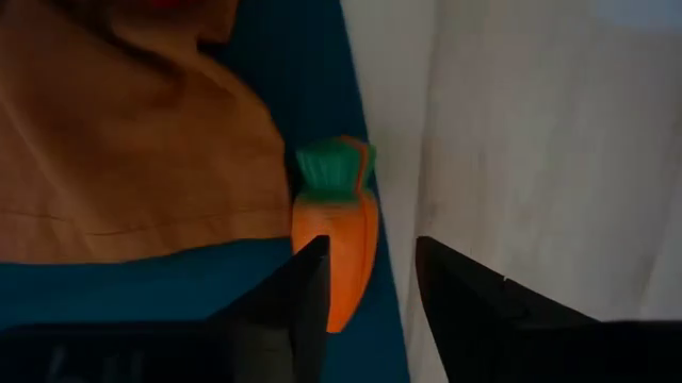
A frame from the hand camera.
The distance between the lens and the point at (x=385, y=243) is 186 mm.
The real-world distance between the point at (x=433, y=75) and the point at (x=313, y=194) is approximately 82 mm.
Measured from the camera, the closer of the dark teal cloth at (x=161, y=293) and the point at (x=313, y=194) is the point at (x=313, y=194).
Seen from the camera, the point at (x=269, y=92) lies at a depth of 163 mm.
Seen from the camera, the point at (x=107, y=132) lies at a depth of 151 mm.
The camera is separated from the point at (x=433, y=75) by 167 mm.
